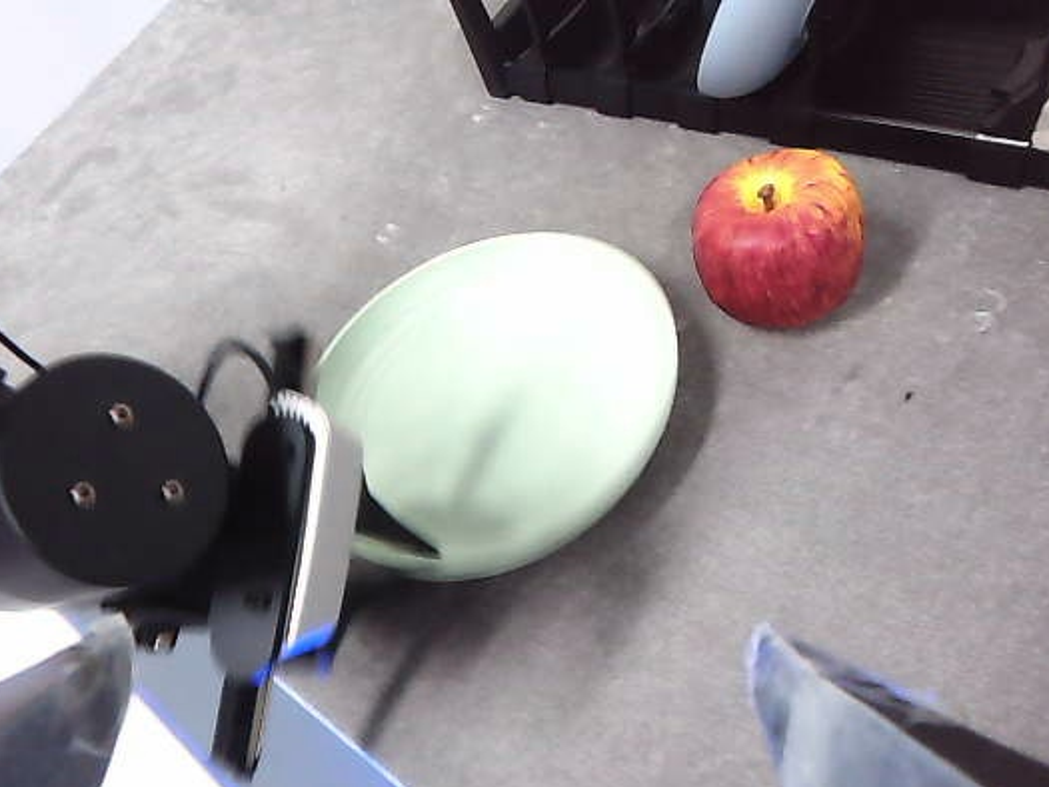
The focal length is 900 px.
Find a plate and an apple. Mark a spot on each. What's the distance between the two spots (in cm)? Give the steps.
Plate: at (512, 392), depth ≈ 46.1 cm
Apple: at (778, 236), depth ≈ 37.0 cm
Gap in the image plane ≈ 11.6 cm
Depth gap = 46.1 − 37.0 = 9.1 cm
Total distance = √(gap in the image plane² + depth gap²) = √(11.6² + 9.1²) = 14.7 cm
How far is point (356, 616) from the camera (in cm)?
43.0
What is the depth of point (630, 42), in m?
0.502
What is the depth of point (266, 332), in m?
0.556
